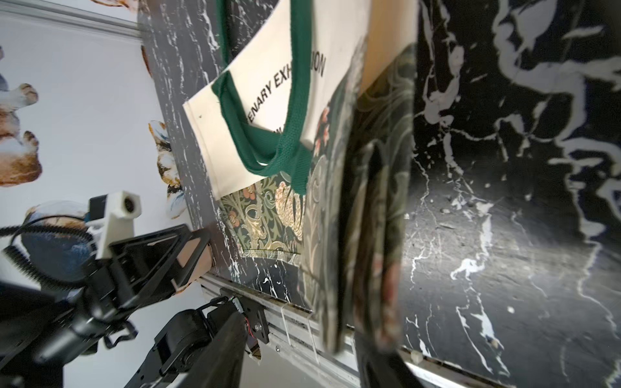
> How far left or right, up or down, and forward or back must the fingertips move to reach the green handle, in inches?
left: 1, up: 1 and forward: 7
